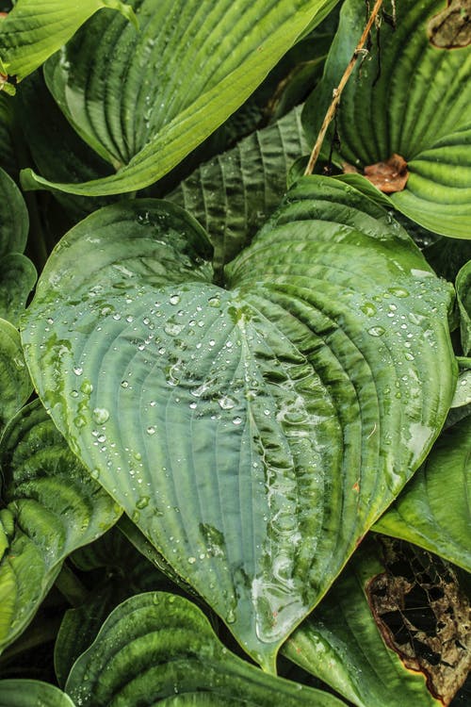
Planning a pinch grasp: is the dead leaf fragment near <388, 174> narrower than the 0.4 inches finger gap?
no
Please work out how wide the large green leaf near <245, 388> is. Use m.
0.215 meters
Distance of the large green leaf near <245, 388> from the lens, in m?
0.554 meters
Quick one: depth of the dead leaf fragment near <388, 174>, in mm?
713 millimeters
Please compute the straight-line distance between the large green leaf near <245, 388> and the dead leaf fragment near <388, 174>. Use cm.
23.3 centimeters
